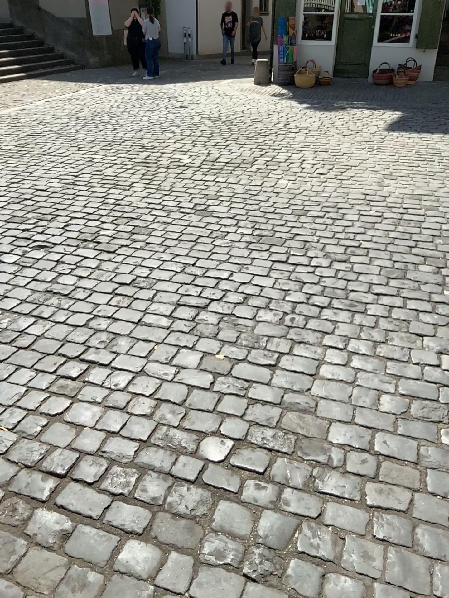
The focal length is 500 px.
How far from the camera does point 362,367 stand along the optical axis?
2396 mm

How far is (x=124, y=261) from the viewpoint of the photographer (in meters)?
3.44

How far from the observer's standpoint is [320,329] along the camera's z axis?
267 cm

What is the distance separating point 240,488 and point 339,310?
1.32m

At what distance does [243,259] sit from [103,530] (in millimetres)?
2090

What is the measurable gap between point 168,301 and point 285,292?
71 cm

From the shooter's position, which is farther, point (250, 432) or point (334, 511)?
point (250, 432)

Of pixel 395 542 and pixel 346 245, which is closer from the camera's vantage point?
pixel 395 542

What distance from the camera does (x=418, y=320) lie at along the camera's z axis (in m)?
2.74

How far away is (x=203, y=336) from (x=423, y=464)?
1226 mm

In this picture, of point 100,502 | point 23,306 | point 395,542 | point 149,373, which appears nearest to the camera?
point 395,542

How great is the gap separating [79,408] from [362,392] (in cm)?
126

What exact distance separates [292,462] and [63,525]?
85 cm

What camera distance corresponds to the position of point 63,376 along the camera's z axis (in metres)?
2.37

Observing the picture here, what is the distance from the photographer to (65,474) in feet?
6.14

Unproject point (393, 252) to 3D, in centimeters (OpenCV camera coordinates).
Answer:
(117, -31, 346)

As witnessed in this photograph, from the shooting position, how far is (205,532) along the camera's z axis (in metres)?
1.67

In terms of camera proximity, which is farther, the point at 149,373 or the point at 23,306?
the point at 23,306

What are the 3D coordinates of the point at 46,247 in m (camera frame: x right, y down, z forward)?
(-1.33, -0.37, 3.70)

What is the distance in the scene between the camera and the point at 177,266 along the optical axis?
3.34 metres

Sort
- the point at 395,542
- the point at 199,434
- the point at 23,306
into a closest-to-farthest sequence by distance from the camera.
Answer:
the point at 395,542 < the point at 199,434 < the point at 23,306

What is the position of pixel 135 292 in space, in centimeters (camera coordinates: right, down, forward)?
(-55, -3, 306)

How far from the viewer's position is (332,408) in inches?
85.1
